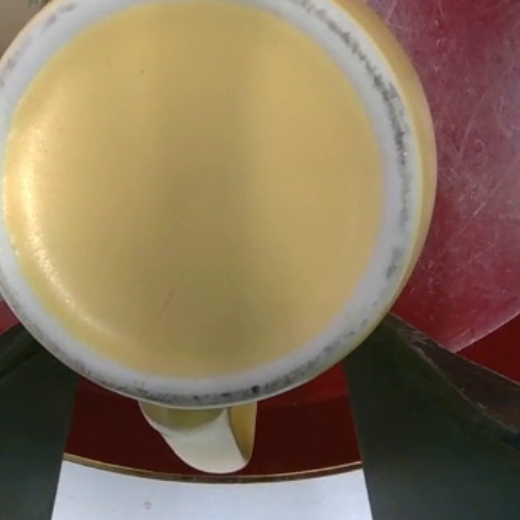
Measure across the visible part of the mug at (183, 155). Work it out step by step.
Physical size ≈ 6.1 cm
Edge pixels: (32, 19), (373, 326)
Size in the image = √((373 - 32)² + (326 - 19)²) = 459 px
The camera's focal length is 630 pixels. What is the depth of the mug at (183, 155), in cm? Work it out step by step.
Distance from the camera = focal length × physical size / size in the image = 630 × 6.1 / 459 = 8.4 cm
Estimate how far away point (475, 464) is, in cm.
7.6
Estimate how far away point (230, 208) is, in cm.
8.4
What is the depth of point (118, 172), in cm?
8.5
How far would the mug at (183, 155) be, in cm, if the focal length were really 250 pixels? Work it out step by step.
Distance from the camera = focal length × physical size / size in the image = 250 × 6.1 / 459 = 3.3 cm
